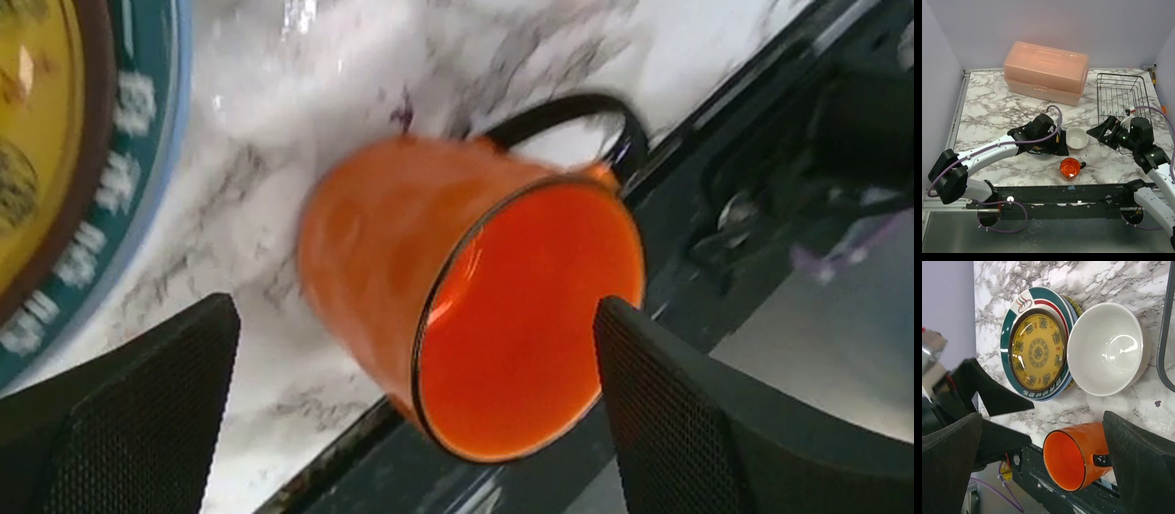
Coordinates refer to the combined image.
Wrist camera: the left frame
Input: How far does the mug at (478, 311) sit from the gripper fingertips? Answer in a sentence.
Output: Right now, the mug at (478, 311) is 12.3cm from the gripper tips.
